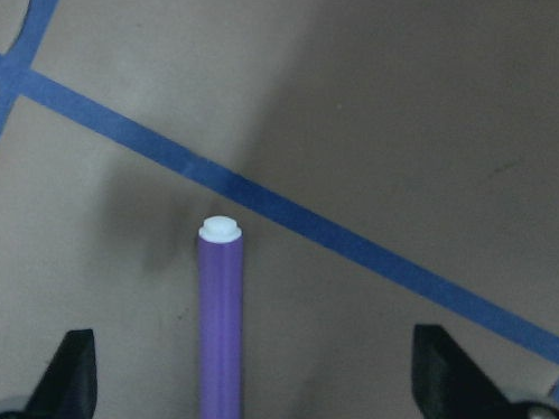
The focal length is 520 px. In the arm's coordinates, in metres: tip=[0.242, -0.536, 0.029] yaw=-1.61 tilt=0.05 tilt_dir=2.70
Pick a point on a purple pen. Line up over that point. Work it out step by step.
Purple pen: at (221, 234)
Spot straight below the gripper: (246, 293)
Gap right in the image ≈ -0.009 m
Gap up in the image ≈ 0.024 m
Image right, in the arm's axes = (cos(yaw), sin(yaw)) = (cos(-1.61), sin(-1.61)) = (-0.039, -0.999)
Image up, in the arm's axes = (-sin(yaw), cos(yaw)) = (0.999, -0.039)
Move = gap right × image right + gap up × image up = -0.009 × (-0.039, -0.999) + 0.024 × (0.999, -0.039) = (0.024, 0.008) m
Goal = tip + move = (0.242, -0.536) + (0.024, 0.008) = (0.266, -0.528) m
Distance to move = √(0.024² + 0.008²) = 0.025 m
Lined up already (within 0.02 m)? 0.025 ≥ 0.02, so no
